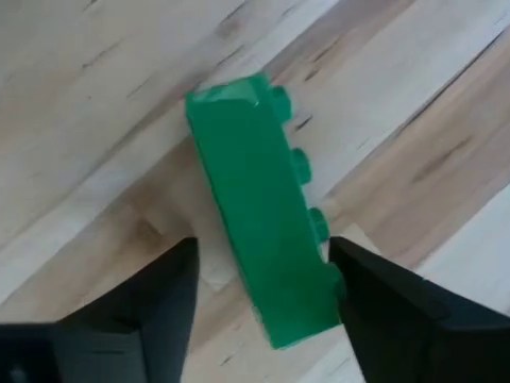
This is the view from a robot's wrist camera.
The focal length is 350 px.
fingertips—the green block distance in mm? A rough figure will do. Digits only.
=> 29
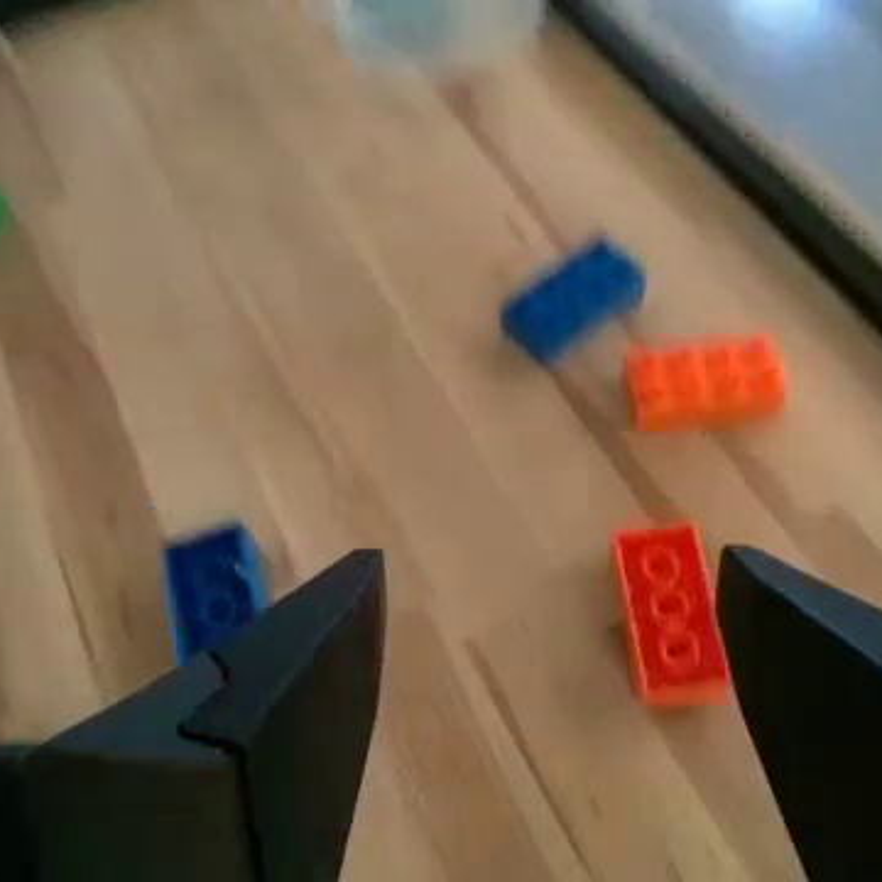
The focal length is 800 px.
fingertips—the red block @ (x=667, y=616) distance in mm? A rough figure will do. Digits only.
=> 197
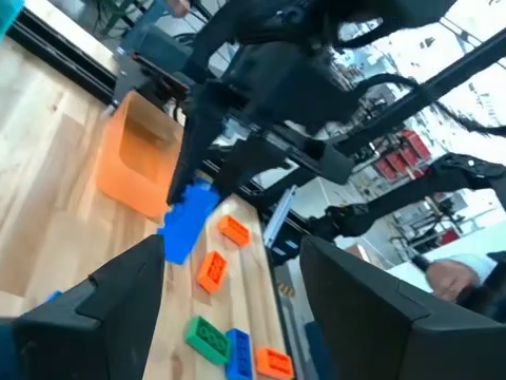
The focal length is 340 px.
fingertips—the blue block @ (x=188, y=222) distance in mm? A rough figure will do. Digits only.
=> 175
